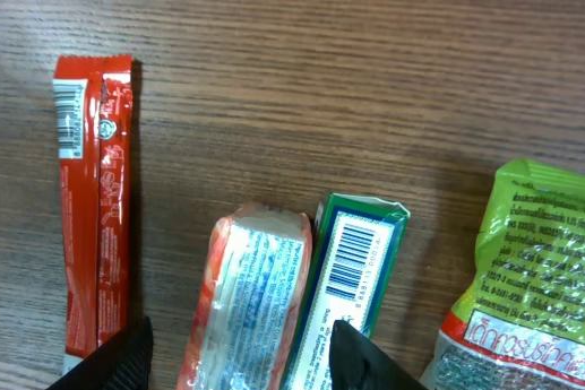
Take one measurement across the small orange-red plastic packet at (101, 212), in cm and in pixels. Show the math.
Actual size ≈ 2.8 cm
Opposite edges: (61, 214), (128, 212)
Size in the image = √((128 − 61)² + (214 − 212)²) = 67 px
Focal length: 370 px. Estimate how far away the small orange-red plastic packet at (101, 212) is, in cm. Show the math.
Distance from the camera = focal length × actual size / size in the image = 370 × 2.8 / 67 = 15.5 cm
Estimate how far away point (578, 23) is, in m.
0.131
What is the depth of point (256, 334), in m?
0.101
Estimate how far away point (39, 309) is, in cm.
16.6
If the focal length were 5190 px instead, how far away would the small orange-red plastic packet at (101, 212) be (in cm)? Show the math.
Distance from the camera = focal length × actual size / size in the image = 5190 × 2.8 / 67 = 216.9 cm
